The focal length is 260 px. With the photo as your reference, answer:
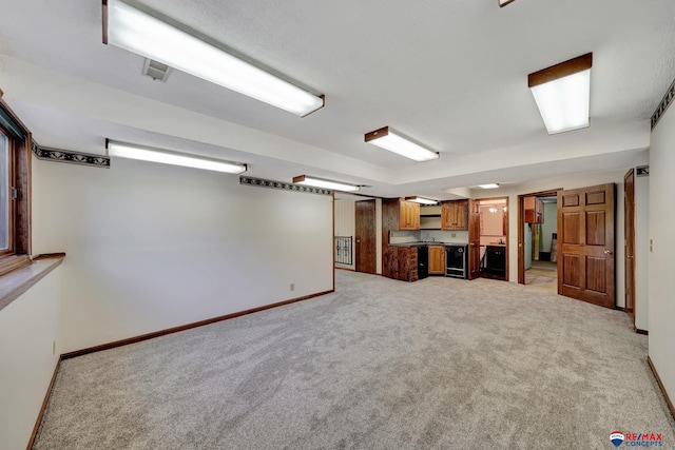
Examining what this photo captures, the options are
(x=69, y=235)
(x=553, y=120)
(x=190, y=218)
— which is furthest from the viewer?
(x=190, y=218)

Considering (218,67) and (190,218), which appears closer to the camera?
(218,67)

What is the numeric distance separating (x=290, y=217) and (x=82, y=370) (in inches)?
126

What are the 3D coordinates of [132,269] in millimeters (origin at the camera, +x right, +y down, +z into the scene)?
(-2481, 536, 3113)

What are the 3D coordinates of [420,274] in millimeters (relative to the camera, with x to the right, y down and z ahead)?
(2185, 1308, 6793)

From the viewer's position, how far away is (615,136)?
271 centimetres

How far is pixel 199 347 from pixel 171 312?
75cm

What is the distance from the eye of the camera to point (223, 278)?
12.8ft

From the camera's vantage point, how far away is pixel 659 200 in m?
2.21

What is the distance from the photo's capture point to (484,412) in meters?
1.91

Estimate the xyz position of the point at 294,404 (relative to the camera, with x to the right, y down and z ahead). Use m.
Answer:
(-0.34, 1.41, 2.02)

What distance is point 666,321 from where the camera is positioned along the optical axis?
6.69ft

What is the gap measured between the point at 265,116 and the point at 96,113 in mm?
1236

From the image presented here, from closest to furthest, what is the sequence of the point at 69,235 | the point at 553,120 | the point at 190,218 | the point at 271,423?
the point at 271,423, the point at 553,120, the point at 69,235, the point at 190,218

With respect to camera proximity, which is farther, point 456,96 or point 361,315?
point 361,315

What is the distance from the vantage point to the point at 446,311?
4.17 metres

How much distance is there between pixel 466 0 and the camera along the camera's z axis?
1203mm

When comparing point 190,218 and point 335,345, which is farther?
point 190,218

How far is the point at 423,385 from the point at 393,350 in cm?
64

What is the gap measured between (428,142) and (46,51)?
3.29 metres

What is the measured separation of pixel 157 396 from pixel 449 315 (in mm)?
3709

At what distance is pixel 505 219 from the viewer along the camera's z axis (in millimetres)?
6531

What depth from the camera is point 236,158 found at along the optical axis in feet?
9.71
